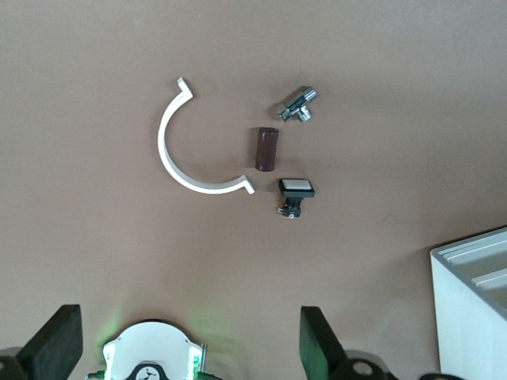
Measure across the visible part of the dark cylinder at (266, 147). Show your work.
True size ≈ 6.5 cm
Edge pixels: (265, 171), (268, 127)
Size in pixels = sqrt((268 - 265)^2 + (171 - 127)^2) = 44 px
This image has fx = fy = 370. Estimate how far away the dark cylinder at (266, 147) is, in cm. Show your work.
Distance = focal length * true size / size in pixels = 370 * 6.5 / 44 = 54.7 cm
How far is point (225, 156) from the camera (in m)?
0.564
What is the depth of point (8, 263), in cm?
62.1
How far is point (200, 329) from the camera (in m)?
0.706
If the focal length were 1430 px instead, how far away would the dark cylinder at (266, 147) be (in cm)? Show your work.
Distance = focal length * true size / size in pixels = 1430 * 6.5 / 44 = 211.2 cm
